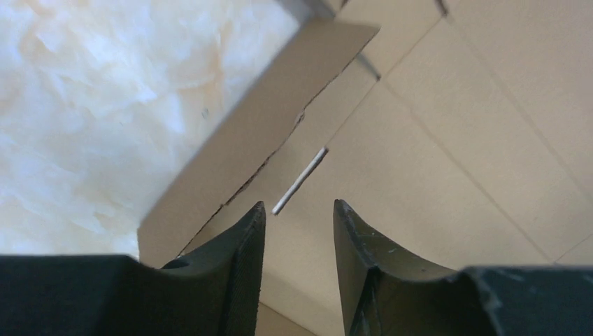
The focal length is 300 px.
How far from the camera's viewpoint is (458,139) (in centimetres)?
24.4

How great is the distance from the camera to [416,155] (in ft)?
0.776

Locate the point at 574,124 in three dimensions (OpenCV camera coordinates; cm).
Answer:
(24.3, -3.8, 26.6)

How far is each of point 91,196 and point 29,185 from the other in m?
0.032

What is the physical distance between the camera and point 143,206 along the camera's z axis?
7.58 inches

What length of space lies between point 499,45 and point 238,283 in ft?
0.856

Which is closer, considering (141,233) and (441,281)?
(441,281)

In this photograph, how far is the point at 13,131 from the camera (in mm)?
168

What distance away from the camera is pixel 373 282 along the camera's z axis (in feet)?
0.219

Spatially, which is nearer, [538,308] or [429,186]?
[538,308]

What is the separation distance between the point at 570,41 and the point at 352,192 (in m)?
0.212

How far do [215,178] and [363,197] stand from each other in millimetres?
114

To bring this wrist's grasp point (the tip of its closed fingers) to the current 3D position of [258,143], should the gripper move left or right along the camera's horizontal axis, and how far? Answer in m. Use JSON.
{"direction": "left", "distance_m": 0.024}

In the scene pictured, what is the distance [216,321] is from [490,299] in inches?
2.00

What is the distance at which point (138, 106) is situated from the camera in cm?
18.2

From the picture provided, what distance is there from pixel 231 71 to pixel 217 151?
5.2 cm

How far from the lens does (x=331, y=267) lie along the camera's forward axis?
0.769 ft

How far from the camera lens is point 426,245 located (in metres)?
0.254

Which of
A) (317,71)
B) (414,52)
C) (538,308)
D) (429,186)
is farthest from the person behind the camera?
(429,186)

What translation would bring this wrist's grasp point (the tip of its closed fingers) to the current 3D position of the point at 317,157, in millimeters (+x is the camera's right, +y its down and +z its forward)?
(11, -27, 67)

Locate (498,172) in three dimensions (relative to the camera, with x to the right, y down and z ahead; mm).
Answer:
(171, 4, 260)

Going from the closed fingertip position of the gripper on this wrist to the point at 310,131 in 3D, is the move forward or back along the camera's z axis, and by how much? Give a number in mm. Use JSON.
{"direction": "forward", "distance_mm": 62}

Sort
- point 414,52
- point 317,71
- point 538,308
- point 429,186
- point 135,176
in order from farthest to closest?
1. point 429,186
2. point 414,52
3. point 135,176
4. point 317,71
5. point 538,308

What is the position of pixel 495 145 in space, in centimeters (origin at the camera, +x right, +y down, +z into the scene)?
(16.4, -1.9, 25.4)

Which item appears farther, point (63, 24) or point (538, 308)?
point (63, 24)

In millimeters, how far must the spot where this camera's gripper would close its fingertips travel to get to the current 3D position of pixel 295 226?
76

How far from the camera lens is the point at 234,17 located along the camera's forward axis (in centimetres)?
18.7
